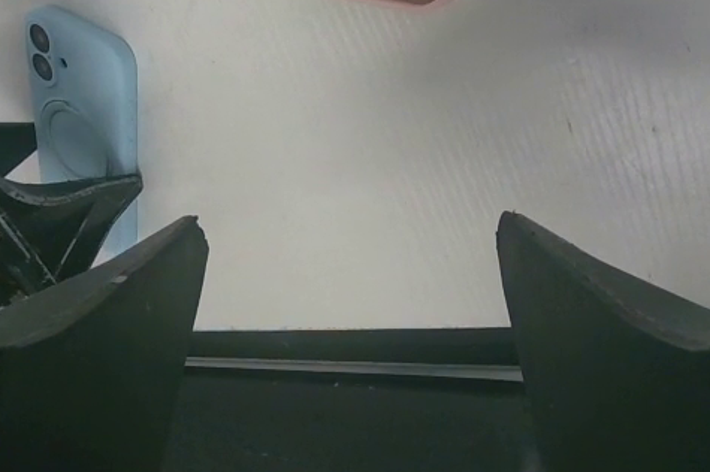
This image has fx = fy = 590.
How much more forward travel do the fingers need to be level with the light blue case at (87, 91)? [metres]

0.148

how much to nudge the hand left or right for the light blue case at (87, 91)
[metres] Use signs: + is left.

+0.146

